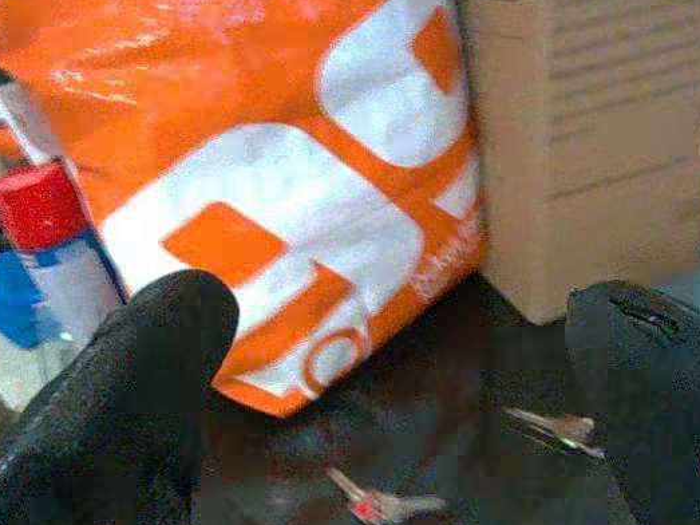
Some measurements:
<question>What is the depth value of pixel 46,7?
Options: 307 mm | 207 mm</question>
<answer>307 mm</answer>
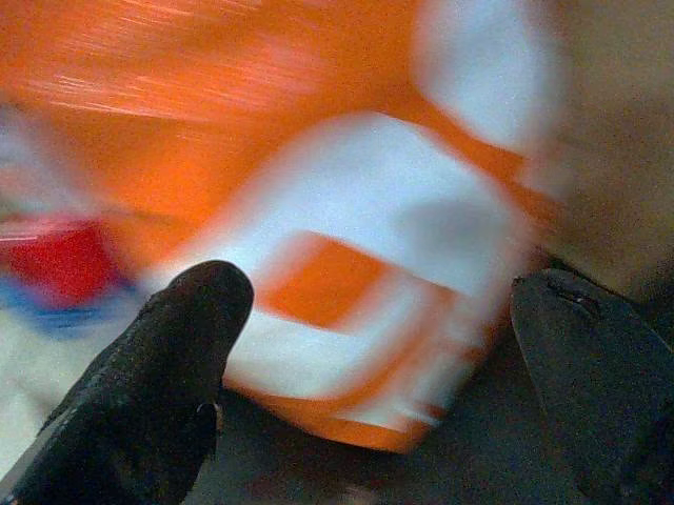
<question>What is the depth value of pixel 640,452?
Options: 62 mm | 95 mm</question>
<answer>62 mm</answer>
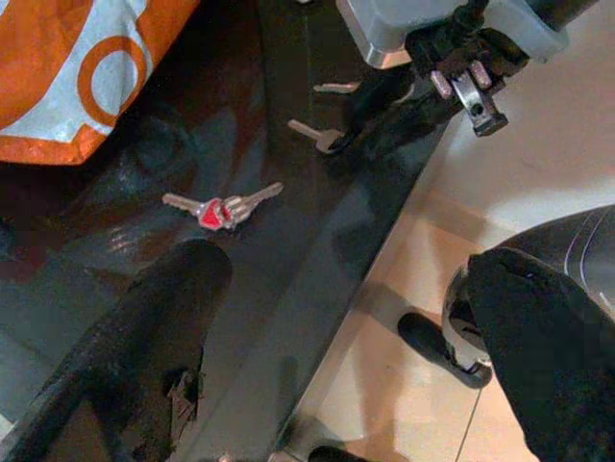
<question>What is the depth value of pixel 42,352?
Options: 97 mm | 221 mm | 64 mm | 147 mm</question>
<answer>221 mm</answer>
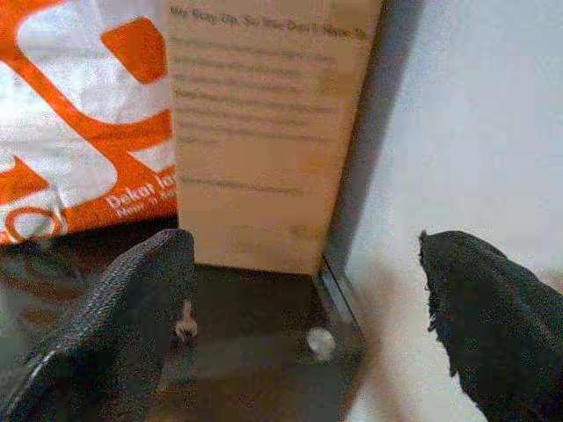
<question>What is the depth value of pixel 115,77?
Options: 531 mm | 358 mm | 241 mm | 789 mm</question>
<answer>358 mm</answer>
